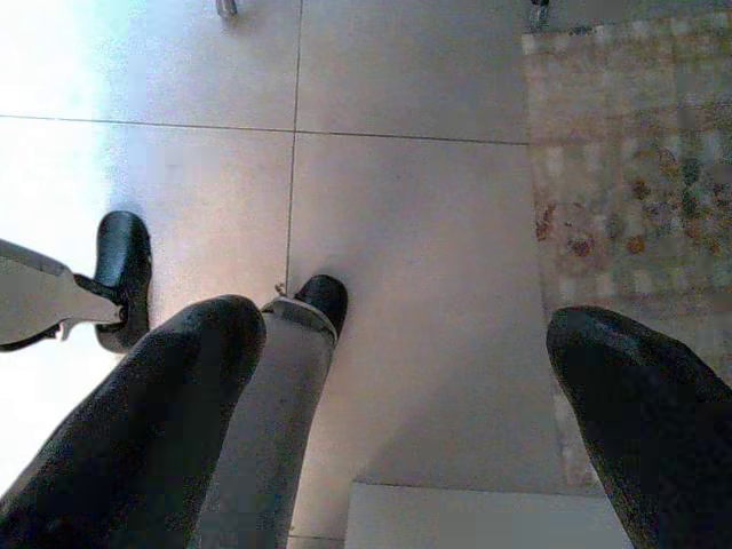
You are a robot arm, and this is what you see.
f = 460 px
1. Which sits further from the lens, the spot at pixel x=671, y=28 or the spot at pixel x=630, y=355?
spot at pixel x=671, y=28
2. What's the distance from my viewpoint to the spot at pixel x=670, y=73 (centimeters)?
63.5
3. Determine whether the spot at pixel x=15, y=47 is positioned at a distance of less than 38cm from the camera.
no
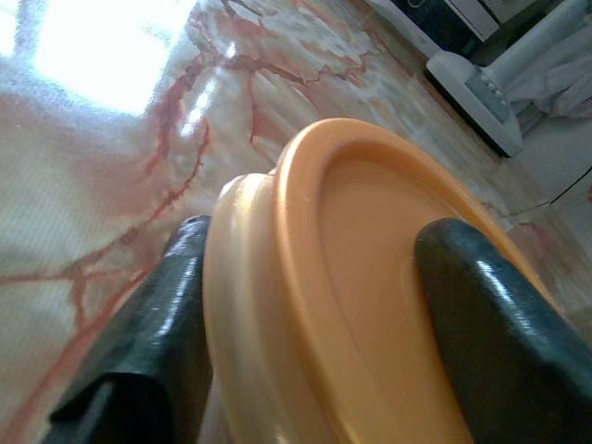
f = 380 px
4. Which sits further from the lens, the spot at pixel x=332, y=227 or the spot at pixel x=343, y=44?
spot at pixel x=343, y=44
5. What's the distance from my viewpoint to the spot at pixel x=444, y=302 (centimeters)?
8.8
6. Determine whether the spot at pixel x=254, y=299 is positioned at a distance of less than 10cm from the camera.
yes
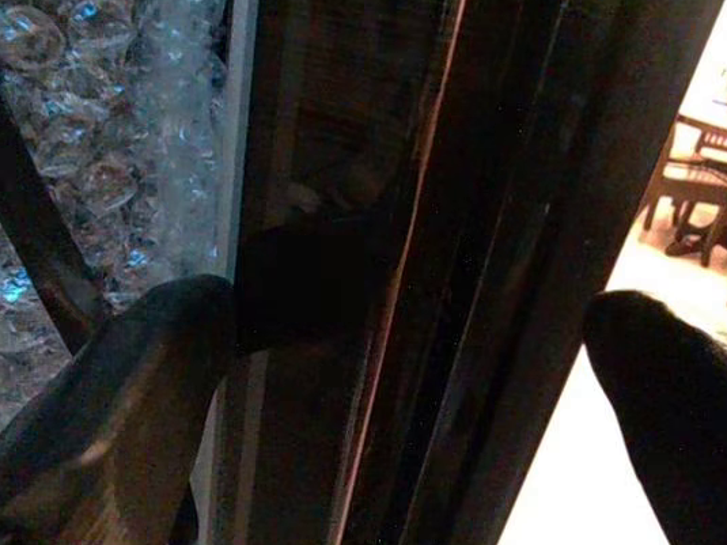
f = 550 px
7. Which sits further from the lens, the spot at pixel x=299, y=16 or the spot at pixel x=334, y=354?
spot at pixel x=334, y=354
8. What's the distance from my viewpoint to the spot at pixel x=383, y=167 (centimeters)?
8.4
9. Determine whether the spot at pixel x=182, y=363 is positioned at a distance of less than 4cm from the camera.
no
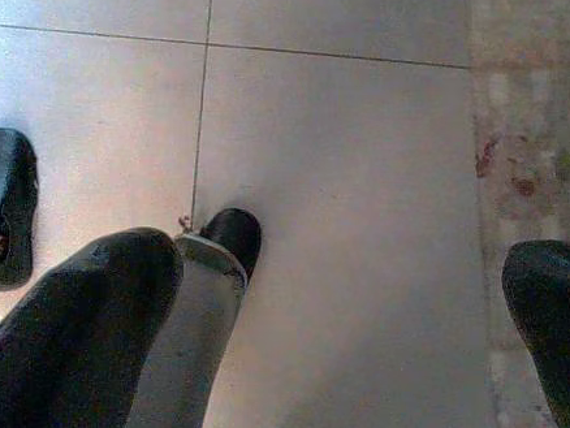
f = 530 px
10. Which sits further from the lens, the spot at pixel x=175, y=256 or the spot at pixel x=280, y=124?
spot at pixel x=280, y=124
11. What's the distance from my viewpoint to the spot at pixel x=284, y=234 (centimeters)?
63.6
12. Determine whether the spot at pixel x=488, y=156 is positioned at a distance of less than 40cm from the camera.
no
